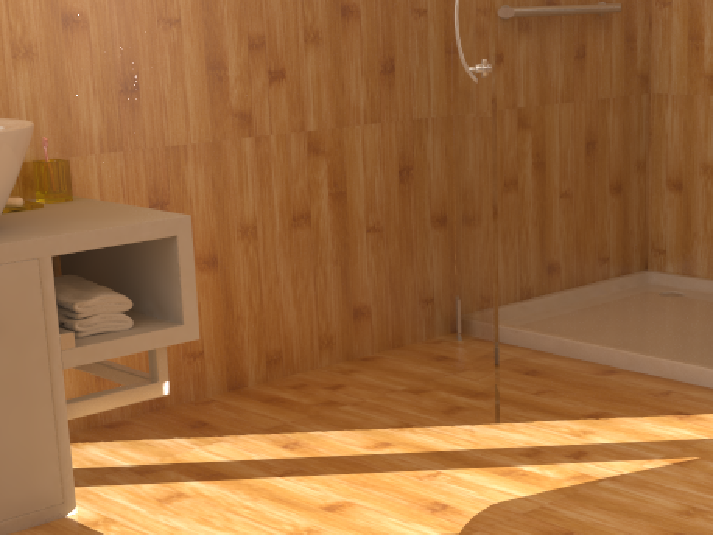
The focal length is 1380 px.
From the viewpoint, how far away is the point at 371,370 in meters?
3.81

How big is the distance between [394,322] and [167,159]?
918 mm

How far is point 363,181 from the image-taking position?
153 inches

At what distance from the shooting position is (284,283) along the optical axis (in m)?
3.74

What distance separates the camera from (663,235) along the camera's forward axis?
4736 mm

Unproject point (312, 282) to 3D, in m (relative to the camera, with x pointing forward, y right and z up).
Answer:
(3.81, -0.12, -0.04)

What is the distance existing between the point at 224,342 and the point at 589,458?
108 cm

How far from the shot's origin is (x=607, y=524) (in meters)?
2.63

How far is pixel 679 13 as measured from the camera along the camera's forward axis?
456 cm

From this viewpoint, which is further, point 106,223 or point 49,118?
point 49,118

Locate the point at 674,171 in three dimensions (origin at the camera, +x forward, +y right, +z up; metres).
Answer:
(4.67, 1.08, 0.32)

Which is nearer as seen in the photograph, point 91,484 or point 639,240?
point 91,484

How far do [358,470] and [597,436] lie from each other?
1.90 feet

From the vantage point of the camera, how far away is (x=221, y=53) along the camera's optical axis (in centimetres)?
352

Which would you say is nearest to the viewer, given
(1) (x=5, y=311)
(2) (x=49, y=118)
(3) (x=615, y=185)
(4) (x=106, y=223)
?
(1) (x=5, y=311)

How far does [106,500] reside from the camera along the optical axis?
2886 millimetres

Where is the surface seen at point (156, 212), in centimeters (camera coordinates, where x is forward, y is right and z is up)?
(297, -42, 11)

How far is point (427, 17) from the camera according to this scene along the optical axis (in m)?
3.97

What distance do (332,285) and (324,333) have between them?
136mm

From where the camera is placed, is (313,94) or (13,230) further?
(313,94)

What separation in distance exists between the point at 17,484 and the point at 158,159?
101 centimetres

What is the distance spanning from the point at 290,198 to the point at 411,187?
1.46ft

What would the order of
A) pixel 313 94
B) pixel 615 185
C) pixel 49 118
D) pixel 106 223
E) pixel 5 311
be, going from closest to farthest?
pixel 5 311, pixel 106 223, pixel 49 118, pixel 313 94, pixel 615 185
